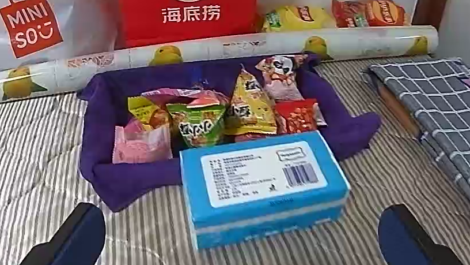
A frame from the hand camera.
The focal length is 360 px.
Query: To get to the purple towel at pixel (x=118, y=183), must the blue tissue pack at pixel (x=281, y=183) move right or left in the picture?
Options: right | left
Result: left
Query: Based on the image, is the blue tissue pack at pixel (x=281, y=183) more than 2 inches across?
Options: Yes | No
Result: Yes
